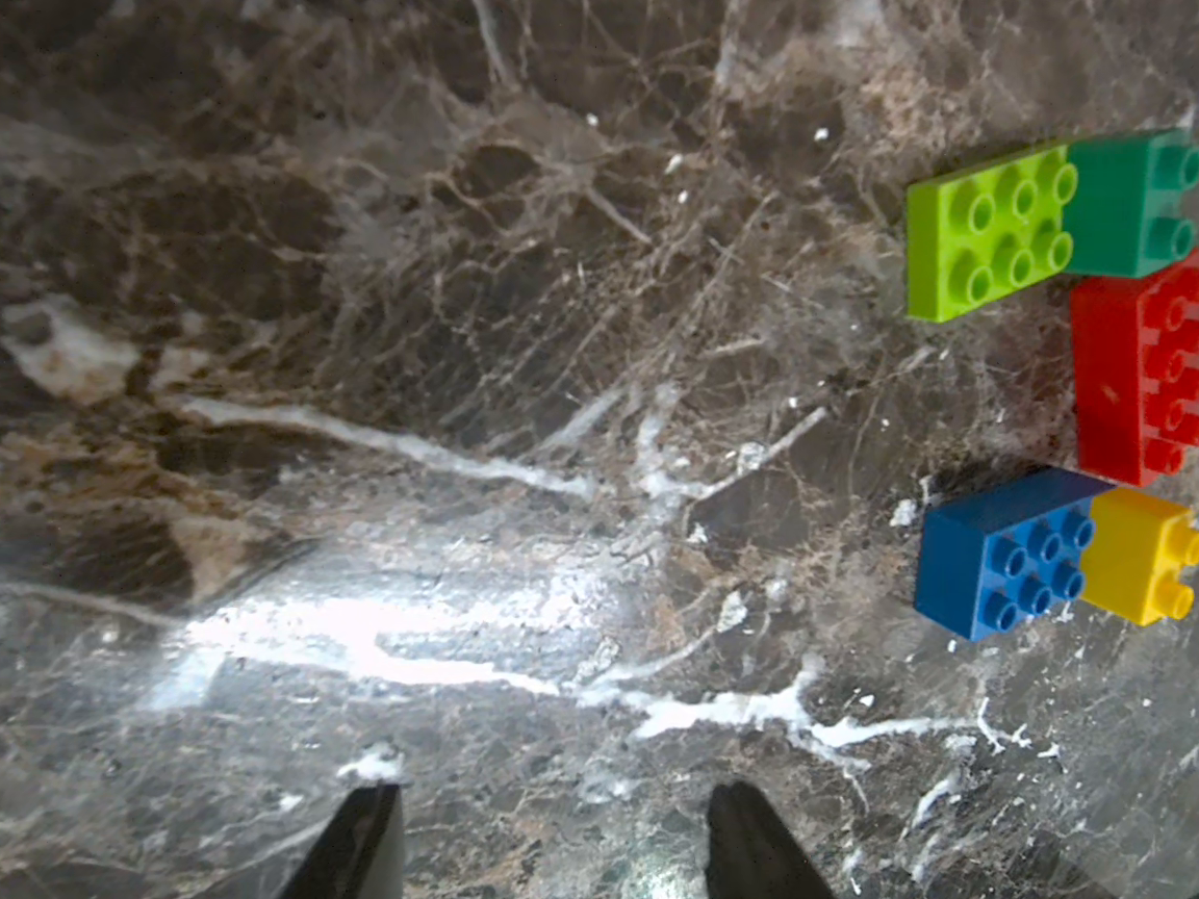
If the items were numbered upward starting from the bottom of the picture, which of the blue brick at (1001,541) or the lime brick at (988,237) gets the larger number?
[A] the lime brick
[B] the blue brick
A

Does the blue brick at (1001,541) come before or after the image centre in a left-to-right scan?
[A] after
[B] before
A

